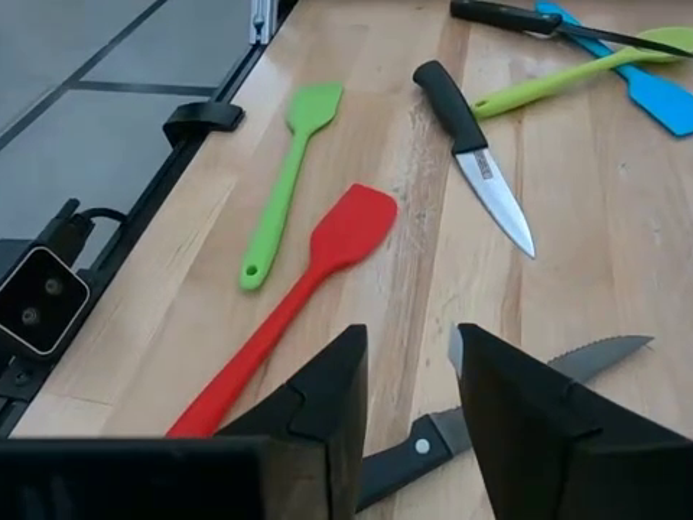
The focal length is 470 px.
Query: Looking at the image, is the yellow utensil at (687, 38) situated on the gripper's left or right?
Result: right
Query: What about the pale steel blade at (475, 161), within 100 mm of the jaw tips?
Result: no
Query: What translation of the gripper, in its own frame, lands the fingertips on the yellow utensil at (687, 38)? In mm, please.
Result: 239 mm right, 91 mm up, 299 mm forward
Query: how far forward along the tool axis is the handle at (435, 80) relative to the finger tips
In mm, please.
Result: about 271 mm
